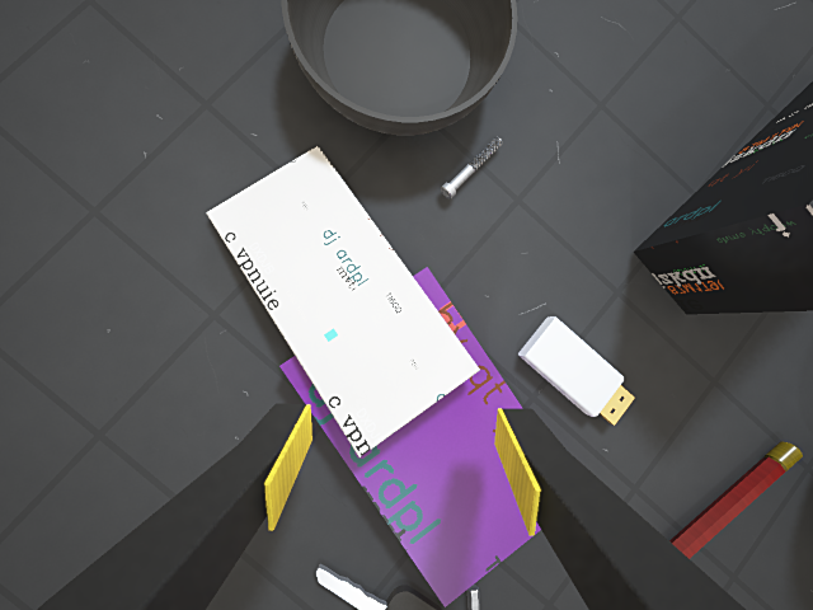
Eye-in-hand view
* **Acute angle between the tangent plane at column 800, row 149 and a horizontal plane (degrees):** 90 deg
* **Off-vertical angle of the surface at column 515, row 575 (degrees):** 90 deg
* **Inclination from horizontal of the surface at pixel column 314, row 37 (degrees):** 48 deg
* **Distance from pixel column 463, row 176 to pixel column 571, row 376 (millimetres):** 90mm
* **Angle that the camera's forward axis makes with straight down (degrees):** 7 deg
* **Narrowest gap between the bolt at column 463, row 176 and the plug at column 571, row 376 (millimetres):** 62mm
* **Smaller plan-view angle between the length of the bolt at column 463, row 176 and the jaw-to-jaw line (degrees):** 47 deg
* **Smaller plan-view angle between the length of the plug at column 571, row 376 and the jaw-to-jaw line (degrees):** 39 deg
